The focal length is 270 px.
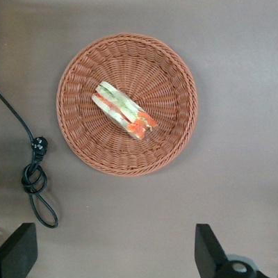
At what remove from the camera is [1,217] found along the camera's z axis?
0.670 m

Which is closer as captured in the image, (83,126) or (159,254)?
(83,126)

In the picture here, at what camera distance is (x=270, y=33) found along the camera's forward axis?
1.858ft

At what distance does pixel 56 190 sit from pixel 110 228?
0.524 ft

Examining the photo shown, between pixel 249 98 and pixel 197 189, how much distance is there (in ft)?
0.767

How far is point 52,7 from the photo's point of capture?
0.588m

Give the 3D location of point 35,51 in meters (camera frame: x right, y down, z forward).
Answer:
(-0.232, -0.196, 0.604)

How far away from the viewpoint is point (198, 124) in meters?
0.605

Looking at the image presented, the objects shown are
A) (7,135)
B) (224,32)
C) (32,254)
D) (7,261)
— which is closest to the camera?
(7,261)

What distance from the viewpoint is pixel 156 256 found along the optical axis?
2.159 ft

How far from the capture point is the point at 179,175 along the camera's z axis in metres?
0.625

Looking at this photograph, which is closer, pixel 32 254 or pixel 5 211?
pixel 32 254

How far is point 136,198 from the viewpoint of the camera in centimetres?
64.0

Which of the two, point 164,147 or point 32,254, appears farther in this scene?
point 164,147

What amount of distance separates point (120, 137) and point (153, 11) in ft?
0.923

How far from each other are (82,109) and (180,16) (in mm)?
293

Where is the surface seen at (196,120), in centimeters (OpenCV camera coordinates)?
(13.0, -4.1, 60.4)

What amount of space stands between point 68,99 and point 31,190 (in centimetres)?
23.9

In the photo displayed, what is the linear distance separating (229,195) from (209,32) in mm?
365

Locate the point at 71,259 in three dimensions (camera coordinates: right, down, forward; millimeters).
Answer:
(-171, 305, 675)

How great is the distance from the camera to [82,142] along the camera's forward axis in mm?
592

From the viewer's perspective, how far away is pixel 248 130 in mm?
599

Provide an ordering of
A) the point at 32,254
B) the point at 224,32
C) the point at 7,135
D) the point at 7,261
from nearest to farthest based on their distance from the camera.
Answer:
the point at 7,261 → the point at 32,254 → the point at 224,32 → the point at 7,135
